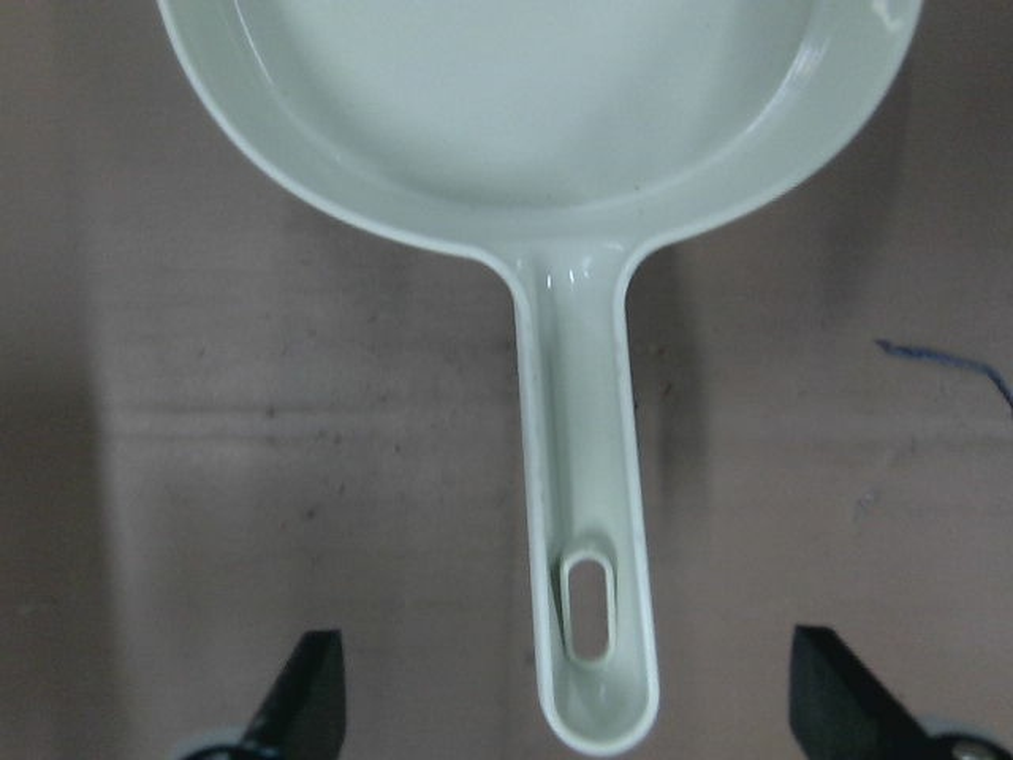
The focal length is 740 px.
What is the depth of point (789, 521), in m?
0.282
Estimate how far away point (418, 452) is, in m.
0.273
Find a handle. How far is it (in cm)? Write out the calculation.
Pixel: (586, 518)
Opposite edges: (527, 502), (639, 495)
Span in the image = √((639 − 527)² + (502 − 495)²) = 112 px
Actual span ≈ 3.0 cm
Depth = focal length × actual span / span in the image = 740 × 3.0 / 112 = 19.8 cm
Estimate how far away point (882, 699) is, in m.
0.116
